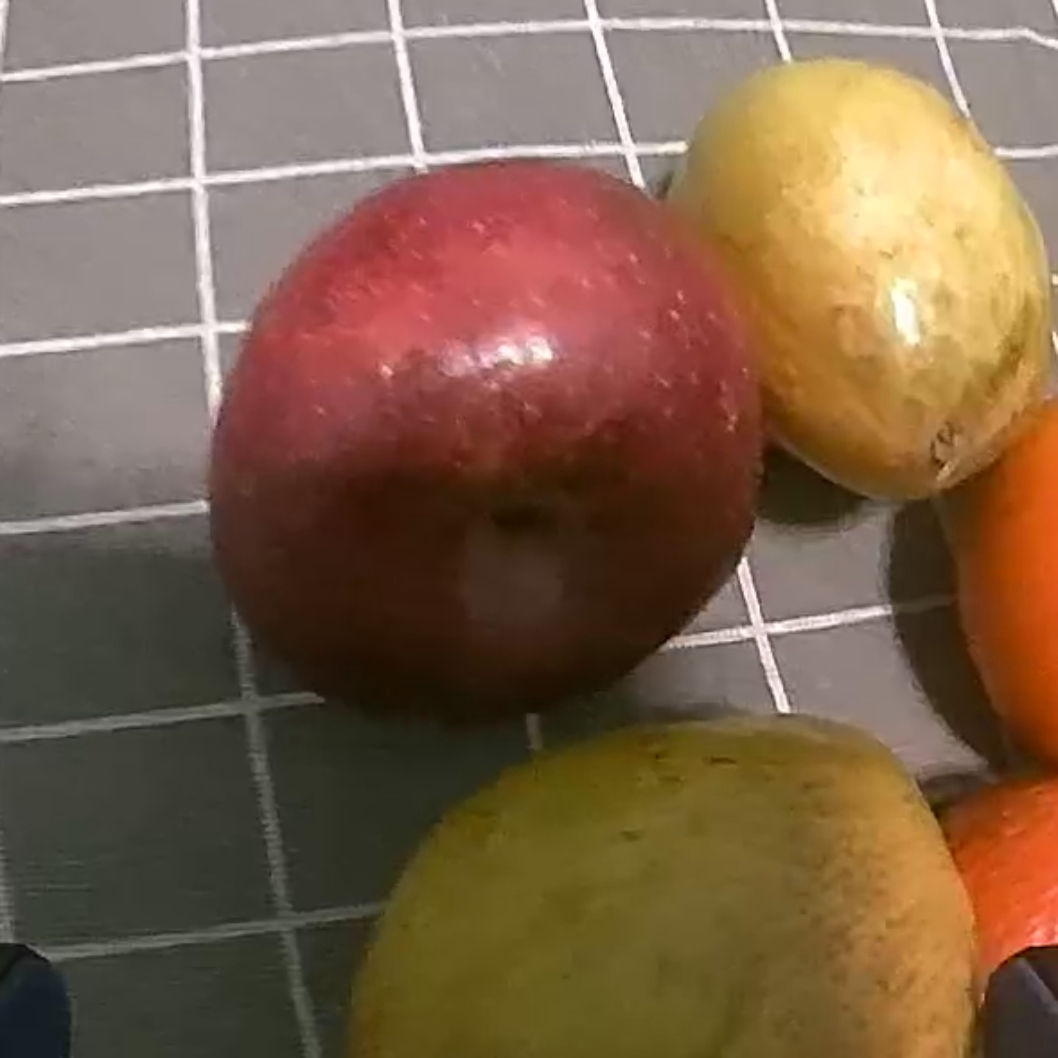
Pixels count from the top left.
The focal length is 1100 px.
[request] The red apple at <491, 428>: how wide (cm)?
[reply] 6.3cm
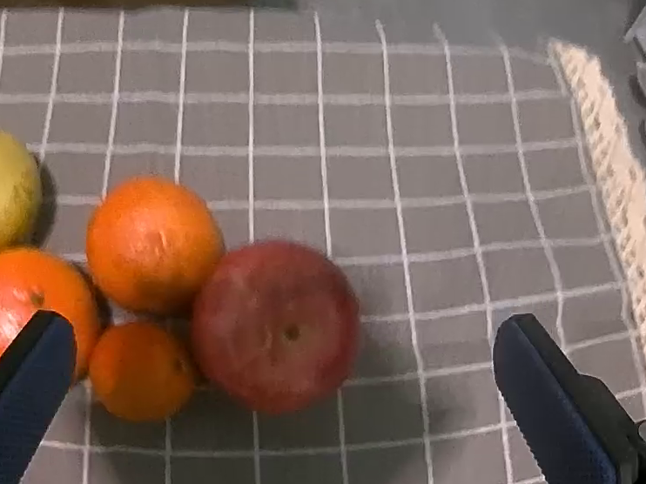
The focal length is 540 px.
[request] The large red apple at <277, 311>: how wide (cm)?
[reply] 6.8cm
